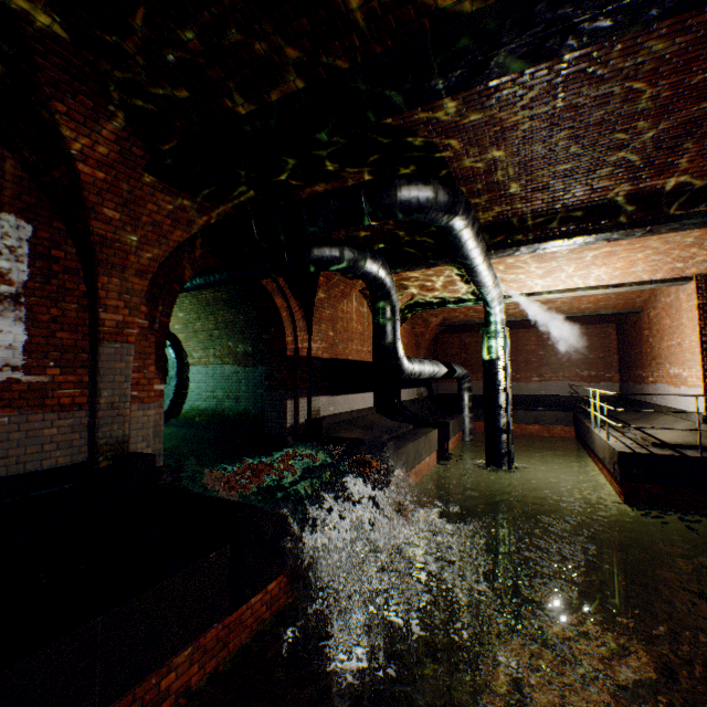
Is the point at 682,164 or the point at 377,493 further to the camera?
the point at 377,493

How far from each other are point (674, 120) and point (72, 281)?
25.2ft

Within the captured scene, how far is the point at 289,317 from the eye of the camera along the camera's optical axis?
8.69m

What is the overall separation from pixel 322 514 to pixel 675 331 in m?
12.1

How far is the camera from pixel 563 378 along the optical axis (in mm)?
19344

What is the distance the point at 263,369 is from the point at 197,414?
9.64ft

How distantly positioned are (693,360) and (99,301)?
13743 mm

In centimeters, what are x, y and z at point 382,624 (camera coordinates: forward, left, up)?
(742, -61, -569)

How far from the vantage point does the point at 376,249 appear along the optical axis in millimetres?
7777

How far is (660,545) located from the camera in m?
7.81

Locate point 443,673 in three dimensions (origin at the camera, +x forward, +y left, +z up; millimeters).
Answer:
(7809, -1989, -7064)

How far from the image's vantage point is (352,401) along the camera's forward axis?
37.9 ft

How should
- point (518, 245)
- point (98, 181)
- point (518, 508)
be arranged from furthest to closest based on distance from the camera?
1. point (518, 508)
2. point (518, 245)
3. point (98, 181)

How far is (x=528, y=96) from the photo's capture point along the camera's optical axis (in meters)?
3.63

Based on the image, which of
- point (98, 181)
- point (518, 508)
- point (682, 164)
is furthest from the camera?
point (518, 508)

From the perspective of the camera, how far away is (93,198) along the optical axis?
13.7ft

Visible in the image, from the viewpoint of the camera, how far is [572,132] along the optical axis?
4.39m

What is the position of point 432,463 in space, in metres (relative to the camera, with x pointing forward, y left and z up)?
(11.54, -2.58, -3.59)

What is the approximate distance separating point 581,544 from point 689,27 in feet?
50.2

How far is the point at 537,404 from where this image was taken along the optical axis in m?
19.2

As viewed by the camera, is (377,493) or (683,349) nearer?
(377,493)

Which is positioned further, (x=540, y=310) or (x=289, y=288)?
(x=540, y=310)

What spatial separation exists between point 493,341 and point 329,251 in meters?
7.54
